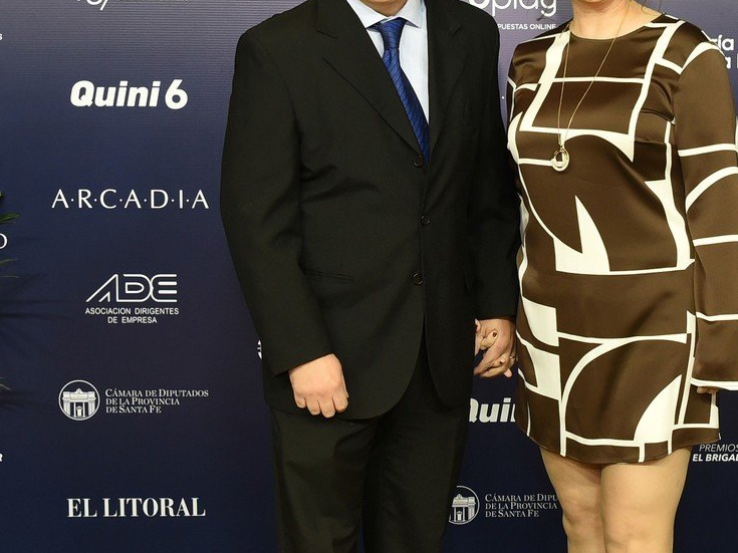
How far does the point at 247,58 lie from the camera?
258 cm

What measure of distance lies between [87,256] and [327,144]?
1826 mm

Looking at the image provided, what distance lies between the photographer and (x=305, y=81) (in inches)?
101

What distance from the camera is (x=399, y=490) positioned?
9.05ft

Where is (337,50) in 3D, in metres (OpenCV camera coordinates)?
(-0.06, -0.42, 2.58)

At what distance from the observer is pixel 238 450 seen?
424 cm

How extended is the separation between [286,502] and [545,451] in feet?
1.70

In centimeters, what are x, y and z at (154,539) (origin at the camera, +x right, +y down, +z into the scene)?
(-66, 81, 426)

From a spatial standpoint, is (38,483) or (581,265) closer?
(581,265)

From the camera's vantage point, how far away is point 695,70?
7.93 ft

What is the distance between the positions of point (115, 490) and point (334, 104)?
2085mm

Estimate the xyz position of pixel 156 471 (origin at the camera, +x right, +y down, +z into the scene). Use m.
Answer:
(-0.65, 0.60, 4.26)

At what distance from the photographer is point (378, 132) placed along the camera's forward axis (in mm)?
2574

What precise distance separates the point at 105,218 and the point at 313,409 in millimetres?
1846

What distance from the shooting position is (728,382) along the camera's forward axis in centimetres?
243

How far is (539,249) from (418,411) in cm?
41

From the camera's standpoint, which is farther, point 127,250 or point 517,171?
point 127,250

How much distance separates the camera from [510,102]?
8.77ft

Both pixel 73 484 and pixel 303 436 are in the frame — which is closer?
pixel 303 436

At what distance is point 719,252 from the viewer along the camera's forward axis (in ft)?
7.92

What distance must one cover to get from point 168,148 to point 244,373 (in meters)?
0.71
